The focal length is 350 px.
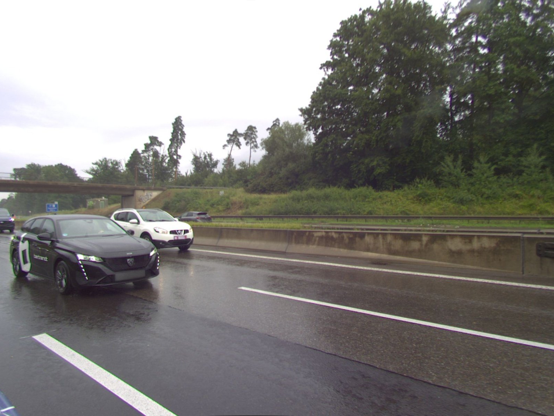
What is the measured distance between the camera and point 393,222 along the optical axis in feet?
106

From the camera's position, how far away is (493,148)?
3889 cm

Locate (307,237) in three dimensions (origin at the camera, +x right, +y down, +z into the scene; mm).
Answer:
(1005, 942, 11623)

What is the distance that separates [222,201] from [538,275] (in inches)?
1920

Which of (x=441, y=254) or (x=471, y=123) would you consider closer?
(x=441, y=254)

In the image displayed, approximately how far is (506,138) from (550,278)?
38245 millimetres

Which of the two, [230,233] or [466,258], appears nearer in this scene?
[466,258]

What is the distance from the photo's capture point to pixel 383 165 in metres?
43.3

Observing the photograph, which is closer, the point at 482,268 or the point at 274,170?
the point at 482,268

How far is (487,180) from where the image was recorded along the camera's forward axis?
32.6 metres

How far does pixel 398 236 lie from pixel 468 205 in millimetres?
26507

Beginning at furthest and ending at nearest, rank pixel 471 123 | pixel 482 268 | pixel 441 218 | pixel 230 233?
pixel 471 123 → pixel 441 218 → pixel 230 233 → pixel 482 268

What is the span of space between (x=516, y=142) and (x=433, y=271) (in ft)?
124

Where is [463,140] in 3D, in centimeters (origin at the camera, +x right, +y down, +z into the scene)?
(2229, -781, 4305)

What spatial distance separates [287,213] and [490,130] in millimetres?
23733

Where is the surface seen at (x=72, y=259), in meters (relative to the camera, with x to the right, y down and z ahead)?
(-3.77, 0.93, 6.13)

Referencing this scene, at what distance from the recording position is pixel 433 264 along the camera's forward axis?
30.1ft

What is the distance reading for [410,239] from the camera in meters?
9.55

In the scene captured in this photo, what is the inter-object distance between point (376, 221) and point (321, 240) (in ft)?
77.4

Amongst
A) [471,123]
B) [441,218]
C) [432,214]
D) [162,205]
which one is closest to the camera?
[441,218]

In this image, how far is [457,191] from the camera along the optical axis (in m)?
34.1

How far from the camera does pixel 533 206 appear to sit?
29.5 metres

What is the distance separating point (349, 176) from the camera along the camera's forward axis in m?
48.8
